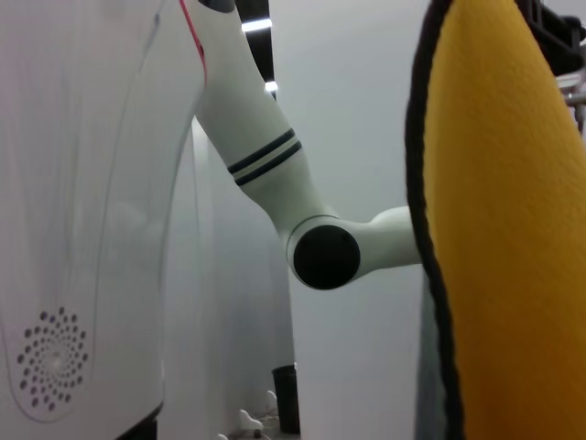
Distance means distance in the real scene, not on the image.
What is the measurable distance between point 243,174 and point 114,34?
0.797 ft

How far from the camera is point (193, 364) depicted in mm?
2598

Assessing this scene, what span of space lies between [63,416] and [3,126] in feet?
0.401

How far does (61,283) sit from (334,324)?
2.105 feet

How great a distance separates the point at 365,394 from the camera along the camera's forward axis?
0.821 meters

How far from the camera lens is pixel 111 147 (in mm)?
277

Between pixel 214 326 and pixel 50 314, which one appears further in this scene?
pixel 214 326

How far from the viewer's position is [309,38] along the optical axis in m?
0.862

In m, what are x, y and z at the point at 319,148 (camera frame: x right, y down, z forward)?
(0.030, -0.112, 0.848)

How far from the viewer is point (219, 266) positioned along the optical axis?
114.35 inches

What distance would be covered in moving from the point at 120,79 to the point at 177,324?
230.6cm

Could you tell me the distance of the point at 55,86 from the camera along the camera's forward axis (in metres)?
0.237

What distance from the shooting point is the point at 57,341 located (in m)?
0.234

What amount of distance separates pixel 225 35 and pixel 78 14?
0.221 metres

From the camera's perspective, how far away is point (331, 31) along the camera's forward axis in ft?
2.772

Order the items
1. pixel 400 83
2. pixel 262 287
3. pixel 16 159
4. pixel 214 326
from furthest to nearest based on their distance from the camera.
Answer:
pixel 262 287, pixel 214 326, pixel 400 83, pixel 16 159

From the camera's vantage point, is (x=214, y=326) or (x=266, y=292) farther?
(x=266, y=292)

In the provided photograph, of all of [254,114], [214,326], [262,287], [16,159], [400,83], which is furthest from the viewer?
[262,287]

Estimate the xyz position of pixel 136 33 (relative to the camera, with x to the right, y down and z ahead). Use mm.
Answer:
(-90, -104, 309)

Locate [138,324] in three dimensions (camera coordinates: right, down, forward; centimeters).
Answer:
(-8.5, 5.4, 29.5)

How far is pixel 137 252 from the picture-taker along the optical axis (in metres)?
0.297

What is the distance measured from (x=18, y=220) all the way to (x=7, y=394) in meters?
0.066

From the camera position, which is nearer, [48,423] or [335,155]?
[48,423]
